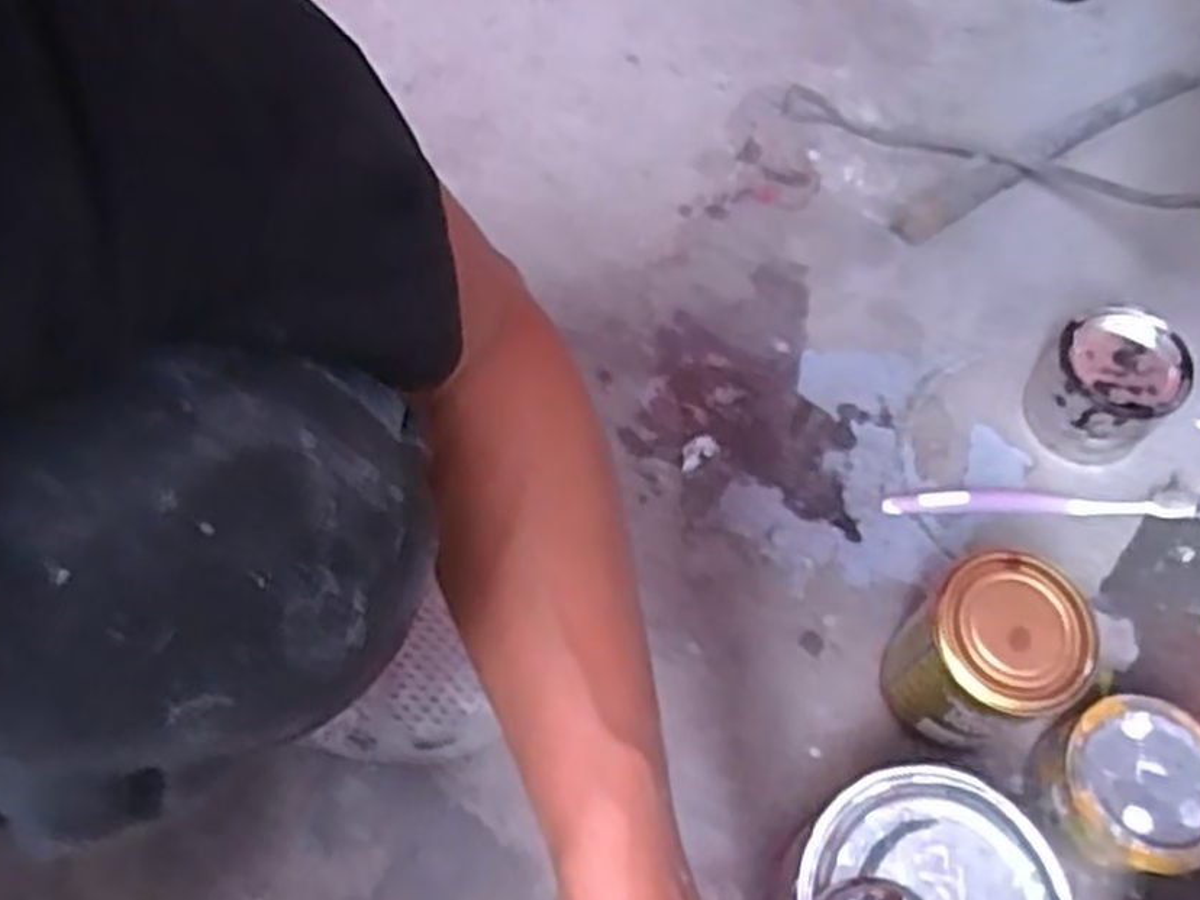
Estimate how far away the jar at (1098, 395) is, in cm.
61.9
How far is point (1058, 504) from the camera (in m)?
0.61
